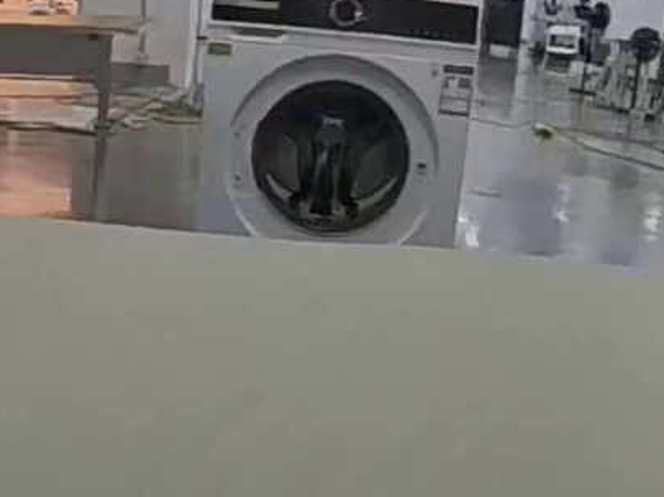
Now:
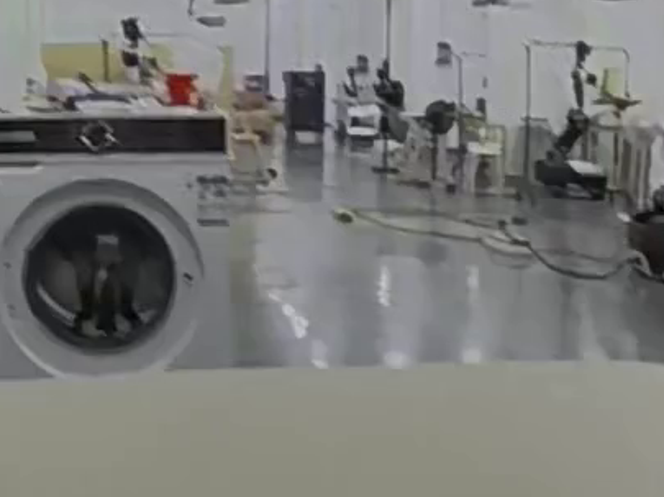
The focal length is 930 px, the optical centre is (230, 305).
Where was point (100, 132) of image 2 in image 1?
[348, 7]
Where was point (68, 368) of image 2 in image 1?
[287, 246]
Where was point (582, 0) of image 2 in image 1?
out of view
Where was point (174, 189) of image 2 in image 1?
[418, 74]
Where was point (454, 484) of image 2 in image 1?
out of view
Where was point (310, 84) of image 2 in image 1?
out of view
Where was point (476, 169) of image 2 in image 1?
out of view
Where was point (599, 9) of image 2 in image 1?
out of view
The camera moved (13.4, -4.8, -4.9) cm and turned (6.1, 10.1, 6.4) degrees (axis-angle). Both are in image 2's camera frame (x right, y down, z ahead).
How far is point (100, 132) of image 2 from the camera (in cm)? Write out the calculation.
In image 1: (348, 7)
Lens distortion: too large to triangulate
Estimated depth ~ 202.6 cm
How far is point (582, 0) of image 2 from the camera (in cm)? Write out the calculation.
In image 1: out of view, so can't triangulate
Estimated depth ~ 775.3 cm
